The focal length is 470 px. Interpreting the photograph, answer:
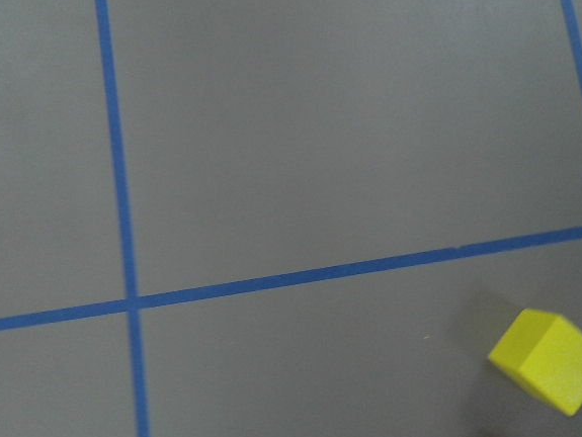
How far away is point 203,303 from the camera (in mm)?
364

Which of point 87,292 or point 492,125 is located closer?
point 87,292

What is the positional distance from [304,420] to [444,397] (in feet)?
0.36

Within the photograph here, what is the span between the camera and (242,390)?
0.36 metres

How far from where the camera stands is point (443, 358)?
373 mm

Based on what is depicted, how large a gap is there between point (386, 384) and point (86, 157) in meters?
0.29

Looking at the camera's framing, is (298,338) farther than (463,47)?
No

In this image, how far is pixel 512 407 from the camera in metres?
0.37

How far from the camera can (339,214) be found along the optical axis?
1.237 ft

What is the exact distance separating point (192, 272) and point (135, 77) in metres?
0.16

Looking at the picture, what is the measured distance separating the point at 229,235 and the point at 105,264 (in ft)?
0.32

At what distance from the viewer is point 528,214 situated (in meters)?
0.39

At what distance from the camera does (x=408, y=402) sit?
0.37m

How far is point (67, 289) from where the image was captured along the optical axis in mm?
357

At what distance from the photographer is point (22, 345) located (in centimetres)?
35.1

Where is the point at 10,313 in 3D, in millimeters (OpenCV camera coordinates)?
(-213, 72, 353)

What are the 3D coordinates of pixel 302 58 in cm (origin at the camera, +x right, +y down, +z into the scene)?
(0.9, -13.2, 38.6)

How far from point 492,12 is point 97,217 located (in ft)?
1.21

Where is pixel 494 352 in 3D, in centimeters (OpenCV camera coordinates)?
(15.9, 10.5, 37.3)

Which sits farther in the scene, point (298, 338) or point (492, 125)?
point (492, 125)
